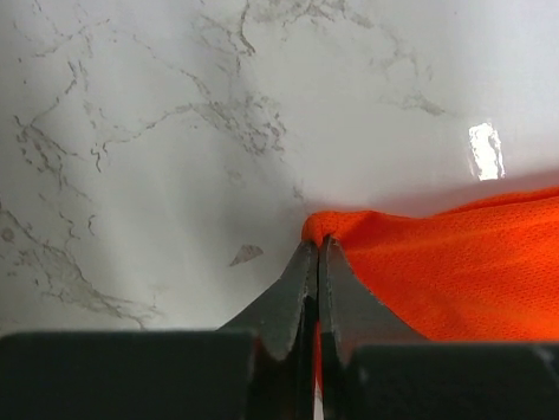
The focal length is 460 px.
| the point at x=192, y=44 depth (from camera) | 5.4 inches |
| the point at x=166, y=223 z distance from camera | 6.1 inches |
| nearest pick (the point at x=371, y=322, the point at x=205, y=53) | The point at x=371, y=322 |
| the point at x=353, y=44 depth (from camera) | 5.3 inches |
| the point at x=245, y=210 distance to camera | 6.0 inches |
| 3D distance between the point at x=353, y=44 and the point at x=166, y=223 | 3.2 inches |
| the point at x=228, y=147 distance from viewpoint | 5.8 inches |
